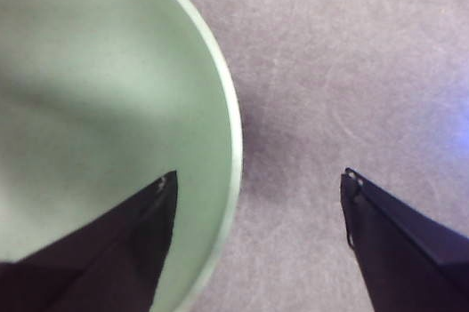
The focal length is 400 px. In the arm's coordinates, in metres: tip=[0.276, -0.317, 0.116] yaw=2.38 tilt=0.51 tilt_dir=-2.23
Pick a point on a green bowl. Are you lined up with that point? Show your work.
Green bowl: pixel (76, 84)
Spot straight below the gripper: (271, 173)
Offset right in the image ~ -0.095 m
Offset up in the image ~ 0.046 m
Image right, in the arm's axes = (cos(yaw), sin(yaw)) = (cos(2.38), sin(2.38)) = (-0.724, 0.690)
Image up, in the arm's axes = (-sin(yaw), cos(yaw)) = (-0.690, -0.724)
Move = offset right * image right + offset up * image up = -0.095 * (-0.724, 0.690) + 0.046 * (-0.690, -0.724) = (0.037, -0.099) m
New position = tip + move = (0.276, -0.317) + (0.037, -0.099) = (0.313, -0.416) m
Length of the move = sqrt(0.037**2 + (-0.099)**2) = 0.106 m
Lined up (within 0.02 m)? 0.106 >= 0.02, so no
